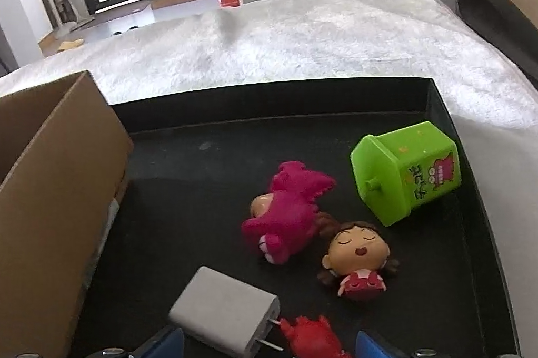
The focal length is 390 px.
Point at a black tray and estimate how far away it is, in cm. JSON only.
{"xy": [209, 149], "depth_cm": 29.9}
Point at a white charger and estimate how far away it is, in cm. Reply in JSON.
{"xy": [221, 310], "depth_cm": 18.6}
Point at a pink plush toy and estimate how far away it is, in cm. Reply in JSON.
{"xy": [279, 227], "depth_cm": 20.4}
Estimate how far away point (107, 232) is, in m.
0.249
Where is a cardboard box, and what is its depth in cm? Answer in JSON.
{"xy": [8, 211], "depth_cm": 15.4}
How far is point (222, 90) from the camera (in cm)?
29.8
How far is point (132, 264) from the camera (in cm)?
23.7
